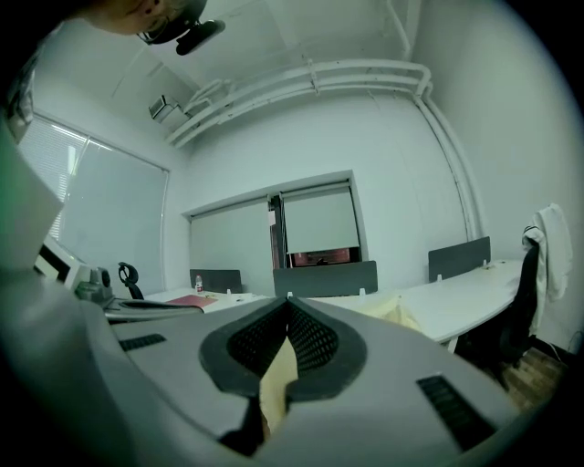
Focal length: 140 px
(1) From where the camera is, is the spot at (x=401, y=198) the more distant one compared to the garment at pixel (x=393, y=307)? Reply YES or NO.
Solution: YES
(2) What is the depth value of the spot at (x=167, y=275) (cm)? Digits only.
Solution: 132.7
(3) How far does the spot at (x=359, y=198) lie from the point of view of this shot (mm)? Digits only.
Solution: 1025
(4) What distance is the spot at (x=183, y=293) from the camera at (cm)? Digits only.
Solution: 123.6
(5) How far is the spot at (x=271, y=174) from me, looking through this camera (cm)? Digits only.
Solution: 127.7
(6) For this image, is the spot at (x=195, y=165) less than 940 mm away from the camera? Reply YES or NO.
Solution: NO
